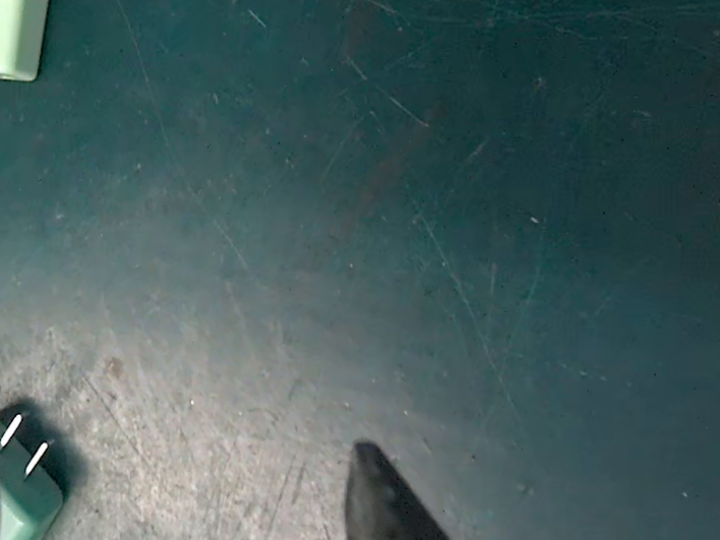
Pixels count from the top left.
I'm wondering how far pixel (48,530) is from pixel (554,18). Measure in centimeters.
24.3 centimetres.
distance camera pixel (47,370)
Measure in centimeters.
25.0 centimetres.
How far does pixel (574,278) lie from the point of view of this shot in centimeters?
24.5 centimetres.
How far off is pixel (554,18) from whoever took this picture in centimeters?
24.1 centimetres.
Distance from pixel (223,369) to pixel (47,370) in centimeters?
6.8 centimetres.
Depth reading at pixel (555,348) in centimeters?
24.6 centimetres.
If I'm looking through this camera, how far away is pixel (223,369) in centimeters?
24.9 centimetres.
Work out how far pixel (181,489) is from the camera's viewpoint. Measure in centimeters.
25.1 centimetres.
